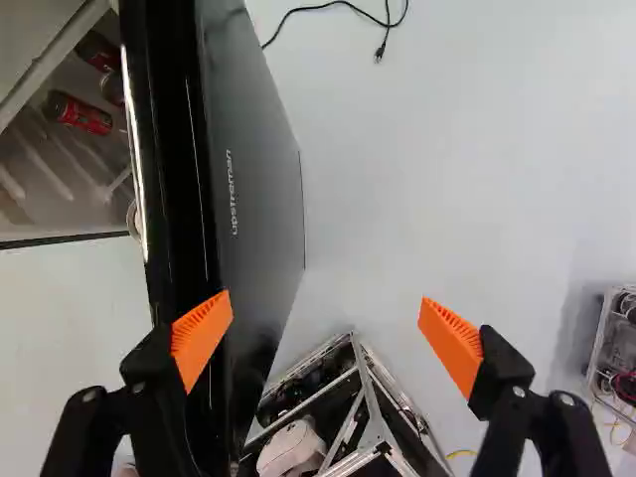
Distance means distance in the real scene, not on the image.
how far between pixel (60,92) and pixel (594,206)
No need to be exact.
1680 millimeters
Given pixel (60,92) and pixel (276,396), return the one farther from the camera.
pixel (276,396)
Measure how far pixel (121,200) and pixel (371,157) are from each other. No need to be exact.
793 millimeters
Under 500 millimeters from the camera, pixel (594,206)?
no
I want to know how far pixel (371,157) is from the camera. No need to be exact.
930 millimeters
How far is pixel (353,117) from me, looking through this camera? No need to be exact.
911 millimeters
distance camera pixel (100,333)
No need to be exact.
917 millimeters
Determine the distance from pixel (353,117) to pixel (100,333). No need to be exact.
1296 millimeters
